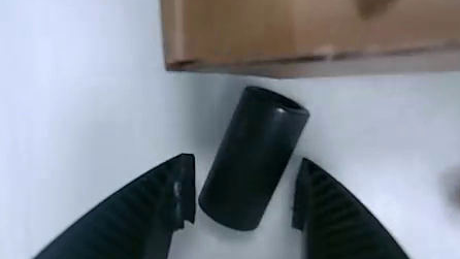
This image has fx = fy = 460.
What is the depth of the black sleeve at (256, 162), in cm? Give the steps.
True size ≈ 1.8 cm
Edges: (219, 145), (282, 174)
Size in pixels = √((282 - 219)² + (174 - 145)²) = 69 px
Depth = focal length · true size / size in pixels = 460 · 1.8 / 69 = 12.0 cm
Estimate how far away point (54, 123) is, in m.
0.18
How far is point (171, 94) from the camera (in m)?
0.15
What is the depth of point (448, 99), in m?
0.11
